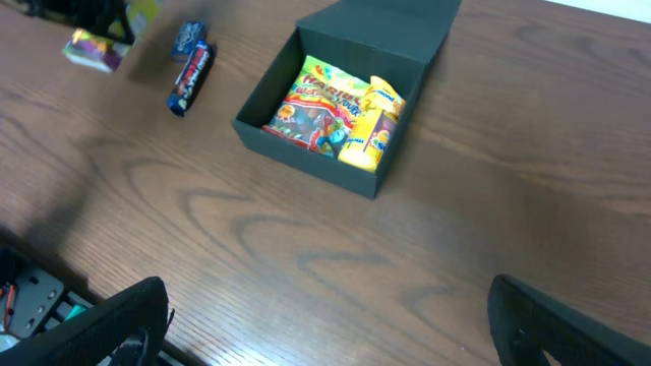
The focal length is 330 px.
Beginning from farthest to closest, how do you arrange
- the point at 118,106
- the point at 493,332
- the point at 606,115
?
the point at 118,106 → the point at 606,115 → the point at 493,332

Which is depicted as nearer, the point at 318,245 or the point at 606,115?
the point at 318,245

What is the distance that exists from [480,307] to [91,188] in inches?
21.92

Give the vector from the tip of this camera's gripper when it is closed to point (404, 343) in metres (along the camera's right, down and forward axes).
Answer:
(0.093, 0.149, 0.278)

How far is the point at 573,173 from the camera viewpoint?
43.5 cm

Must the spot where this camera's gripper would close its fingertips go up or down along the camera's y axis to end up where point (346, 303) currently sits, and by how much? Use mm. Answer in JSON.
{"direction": "down", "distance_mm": 112}

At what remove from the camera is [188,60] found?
539 mm

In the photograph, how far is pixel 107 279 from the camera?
1.415 feet

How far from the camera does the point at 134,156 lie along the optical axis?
50.5 cm

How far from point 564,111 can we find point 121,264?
0.655 m

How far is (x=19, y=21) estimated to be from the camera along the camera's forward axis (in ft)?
2.152

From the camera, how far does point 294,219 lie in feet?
1.453

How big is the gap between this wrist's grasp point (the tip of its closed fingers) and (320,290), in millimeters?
324

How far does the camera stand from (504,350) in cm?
8.6

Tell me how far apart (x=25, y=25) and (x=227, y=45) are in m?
0.431

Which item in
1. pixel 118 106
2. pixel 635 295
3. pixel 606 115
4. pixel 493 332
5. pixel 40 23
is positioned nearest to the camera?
pixel 493 332

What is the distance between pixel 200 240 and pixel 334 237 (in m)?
0.179

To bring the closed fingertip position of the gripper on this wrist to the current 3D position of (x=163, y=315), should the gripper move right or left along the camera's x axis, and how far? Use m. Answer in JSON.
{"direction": "left", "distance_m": 0.046}

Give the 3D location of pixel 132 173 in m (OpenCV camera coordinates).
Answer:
(-0.285, -0.012, 0.492)

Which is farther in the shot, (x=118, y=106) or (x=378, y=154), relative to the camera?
(x=118, y=106)

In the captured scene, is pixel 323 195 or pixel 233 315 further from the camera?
pixel 323 195

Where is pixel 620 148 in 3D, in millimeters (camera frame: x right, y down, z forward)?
(405, -44, 443)

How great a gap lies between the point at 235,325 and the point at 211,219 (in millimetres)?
143

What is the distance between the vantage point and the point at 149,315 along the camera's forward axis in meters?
0.088

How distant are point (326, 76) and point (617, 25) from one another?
1.578 feet

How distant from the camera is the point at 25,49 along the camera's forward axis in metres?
0.623

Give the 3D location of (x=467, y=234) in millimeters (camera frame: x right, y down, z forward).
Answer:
(183, 67, 415)
